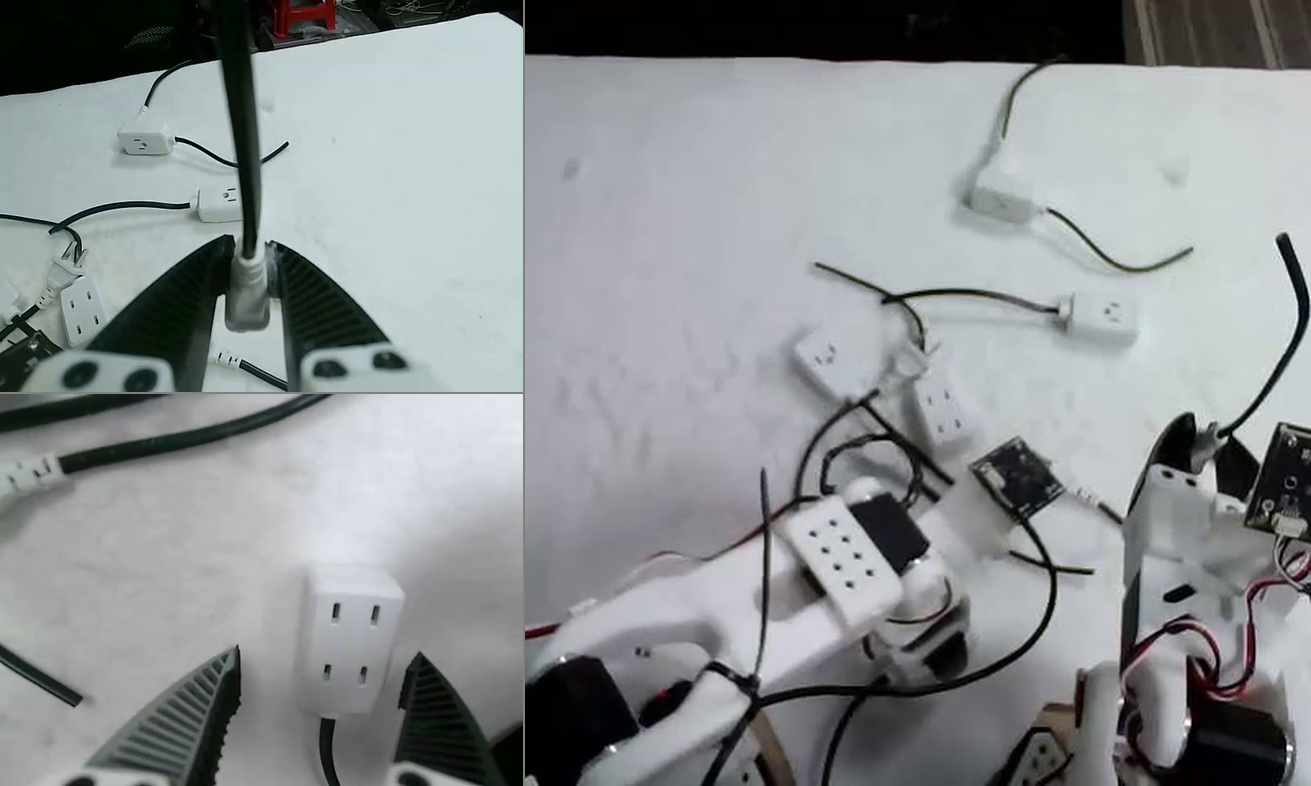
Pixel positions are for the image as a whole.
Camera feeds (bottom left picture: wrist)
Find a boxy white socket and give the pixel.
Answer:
[352,631]

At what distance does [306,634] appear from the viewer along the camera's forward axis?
0.408 ft

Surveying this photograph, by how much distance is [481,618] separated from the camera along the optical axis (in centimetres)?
13.1

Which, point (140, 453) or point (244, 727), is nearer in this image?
point (140, 453)

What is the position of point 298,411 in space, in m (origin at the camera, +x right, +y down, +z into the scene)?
(0.013, -0.049, 0.105)

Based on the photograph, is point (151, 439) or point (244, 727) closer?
point (151, 439)

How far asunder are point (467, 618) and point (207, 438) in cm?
10.6

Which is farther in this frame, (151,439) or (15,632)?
(15,632)

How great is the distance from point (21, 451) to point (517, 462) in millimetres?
146

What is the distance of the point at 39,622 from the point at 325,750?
0.118 m

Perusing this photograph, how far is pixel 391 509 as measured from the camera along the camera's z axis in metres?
0.115

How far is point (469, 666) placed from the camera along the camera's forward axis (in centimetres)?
13.9

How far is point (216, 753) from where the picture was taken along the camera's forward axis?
0.098 meters

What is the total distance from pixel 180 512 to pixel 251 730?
0.308 feet

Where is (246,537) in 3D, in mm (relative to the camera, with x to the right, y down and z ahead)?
(-2, -16, 120)

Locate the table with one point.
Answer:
[163, 557]

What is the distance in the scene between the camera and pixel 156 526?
0.119 m

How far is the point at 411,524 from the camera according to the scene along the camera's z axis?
11.7 cm

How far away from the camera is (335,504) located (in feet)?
0.378
